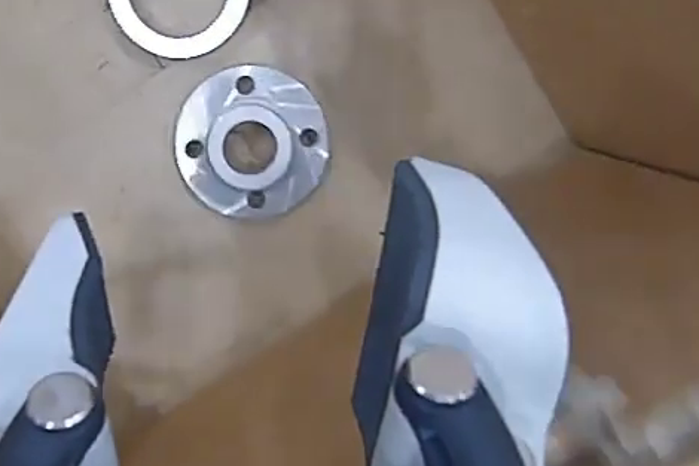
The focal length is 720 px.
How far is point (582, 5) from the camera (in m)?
0.197
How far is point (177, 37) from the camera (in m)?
0.268
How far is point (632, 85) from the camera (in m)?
0.200
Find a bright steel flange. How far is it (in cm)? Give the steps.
Location: (250, 133)
Edges: (174, 141), (327, 141)
Size in pixels = 327 − 174 = 153 px
Actual size ≈ 5.8 cm
Depth = focal length × actual size ÷ size in pixels = 720 × 5.8 ÷ 153 = 27.3 cm
